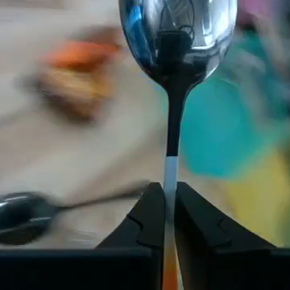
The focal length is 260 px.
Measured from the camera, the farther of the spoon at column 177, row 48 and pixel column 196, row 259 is the spoon at column 177, row 48.
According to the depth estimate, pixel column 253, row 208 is 45.5cm from the camera.
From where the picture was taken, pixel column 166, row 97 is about 38.7cm away.
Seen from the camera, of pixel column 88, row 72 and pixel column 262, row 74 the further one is pixel column 262, row 74.
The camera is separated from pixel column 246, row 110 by 53.7cm.
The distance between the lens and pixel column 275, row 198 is 56.3cm.
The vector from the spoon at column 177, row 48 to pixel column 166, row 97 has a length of 30.0cm.
